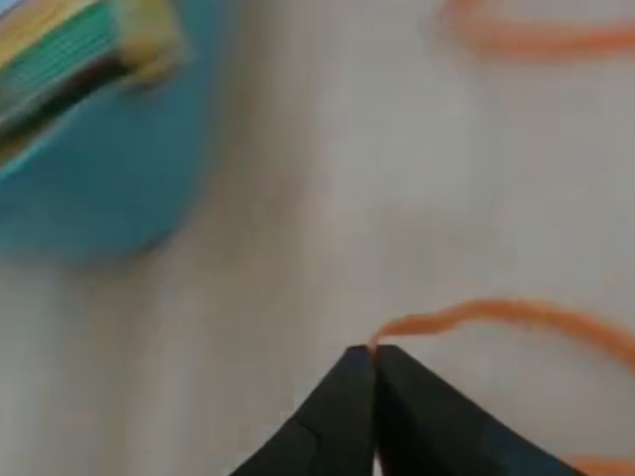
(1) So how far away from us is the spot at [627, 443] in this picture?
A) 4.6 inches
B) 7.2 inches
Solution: A
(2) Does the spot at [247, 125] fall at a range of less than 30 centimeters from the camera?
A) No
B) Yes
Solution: B
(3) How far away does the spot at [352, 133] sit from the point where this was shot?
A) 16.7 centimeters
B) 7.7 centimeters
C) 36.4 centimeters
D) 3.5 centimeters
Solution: A
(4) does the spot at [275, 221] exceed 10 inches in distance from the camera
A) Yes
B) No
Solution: B
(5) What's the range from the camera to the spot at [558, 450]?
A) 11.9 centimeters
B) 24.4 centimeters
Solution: A
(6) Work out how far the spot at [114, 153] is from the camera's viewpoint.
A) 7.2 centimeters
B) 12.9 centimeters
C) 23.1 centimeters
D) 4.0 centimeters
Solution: B
